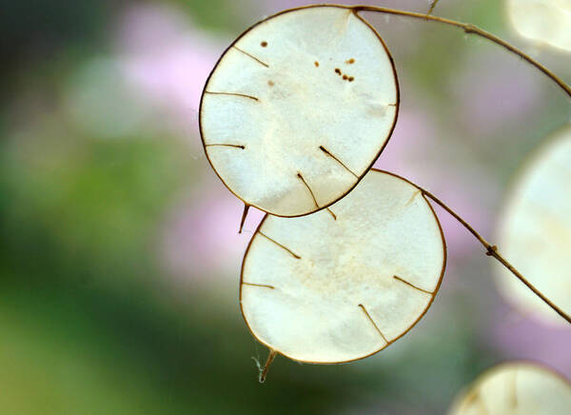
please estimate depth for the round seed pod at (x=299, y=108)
16.7 centimetres.
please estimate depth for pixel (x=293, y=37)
16.5 centimetres.
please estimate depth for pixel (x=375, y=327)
17.4 centimetres.
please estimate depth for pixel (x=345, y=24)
16.3 centimetres.
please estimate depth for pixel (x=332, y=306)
17.6 centimetres.
